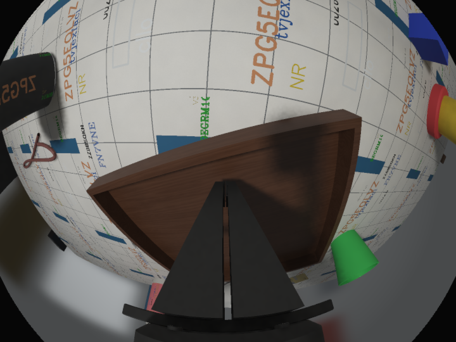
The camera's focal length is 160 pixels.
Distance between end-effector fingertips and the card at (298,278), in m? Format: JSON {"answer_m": 0.381}
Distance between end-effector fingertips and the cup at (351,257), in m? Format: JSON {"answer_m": 0.224}
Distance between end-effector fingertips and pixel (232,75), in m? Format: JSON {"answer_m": 0.081}
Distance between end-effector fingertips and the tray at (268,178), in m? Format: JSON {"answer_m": 0.039}
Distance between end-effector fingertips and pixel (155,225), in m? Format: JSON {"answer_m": 0.115}
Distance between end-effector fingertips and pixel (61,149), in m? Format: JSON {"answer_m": 0.210}
